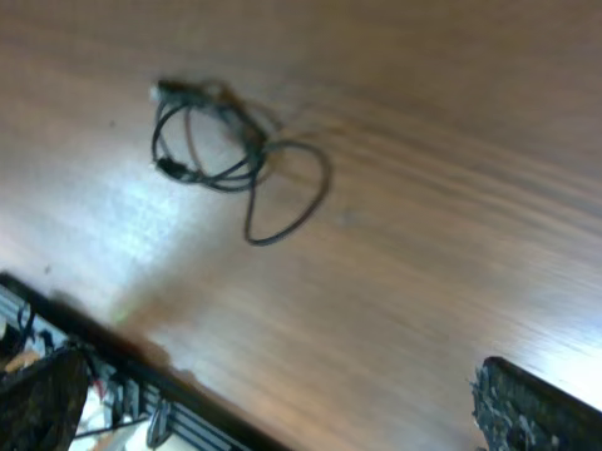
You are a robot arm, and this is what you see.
Distance, point (285, 283) to point (378, 191) in centimetres? Don't use digits.
twelve centimetres

Tell me by how much point (307, 269) is farther from the camera than point (378, 191). In centimetres, please. Don't use digits.
five centimetres

In this picture, how far from the camera is point (193, 26) in centimetres? Don't use digits.
thirty centimetres

How far back from the lens is point (285, 283) in centimetres? Don't use digits.
thirty-five centimetres

how far away is point (8, 321) from the camera in this shot
In centimetres, please. Don't use digits.
fifty-six centimetres

Does point (53, 258) lie farther from the camera than point (437, 219)?
yes

What distance is there between point (8, 321) and point (437, 219) in centimetres? Don't use digits.
sixty centimetres

I need the actual distance from point (53, 258) to point (307, 269), not the on-screen one. In centimetres, please. Don't use digits.
thirty-six centimetres

